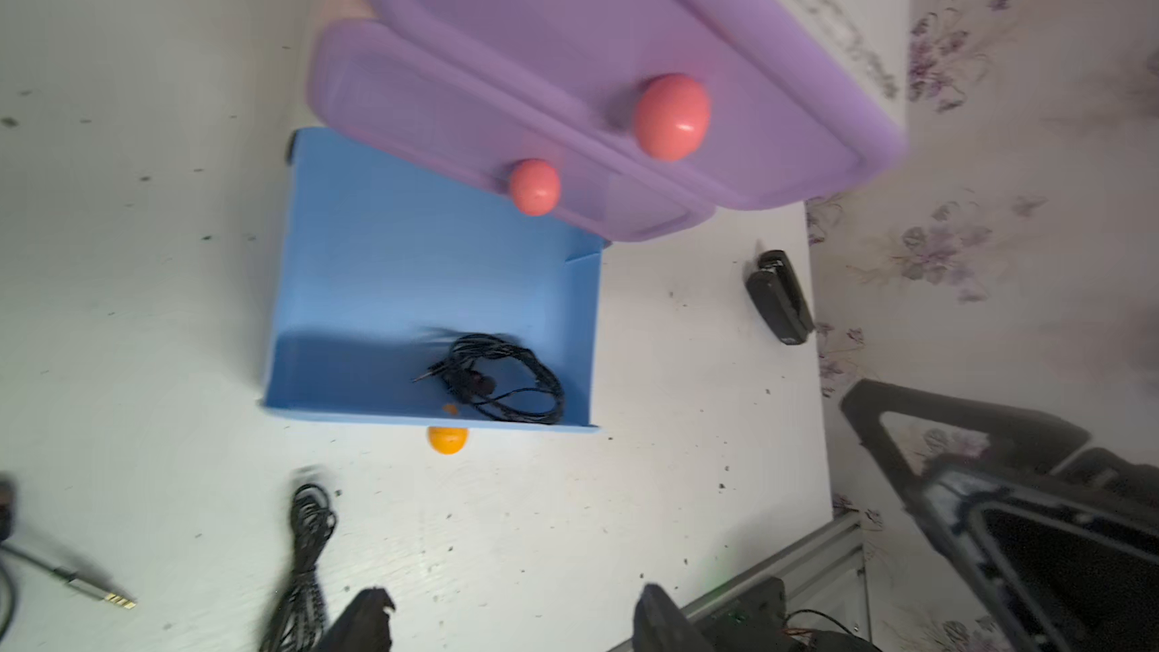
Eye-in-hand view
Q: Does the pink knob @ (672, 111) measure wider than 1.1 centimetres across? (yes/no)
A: Yes
